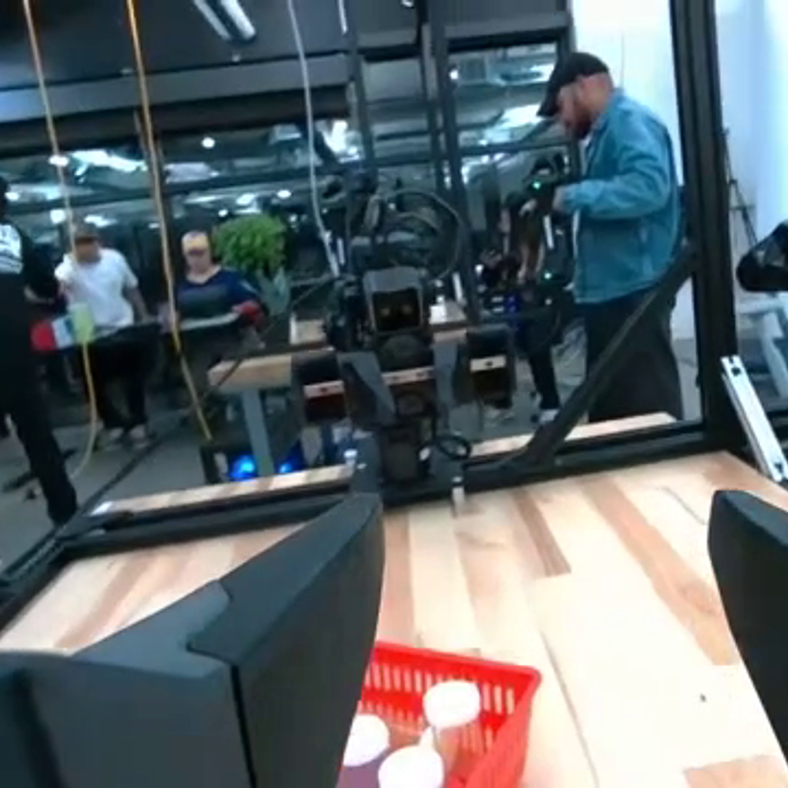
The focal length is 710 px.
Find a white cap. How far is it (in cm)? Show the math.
Pixel: (452, 699)
Opposite edges: (426, 709), (480, 698)
Apparent size = √((480 - 426)² + (709 - 698)²) = 55 px
Physical size ≈ 2.6 cm
Depth = focal length · physical size / apparent size = 710 · 2.6 / 55 = 33.6 cm
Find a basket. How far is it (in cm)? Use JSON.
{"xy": [408, 668], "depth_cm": 39.7}
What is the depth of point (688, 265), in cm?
79.8
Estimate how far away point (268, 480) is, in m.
0.958
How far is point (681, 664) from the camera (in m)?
0.454
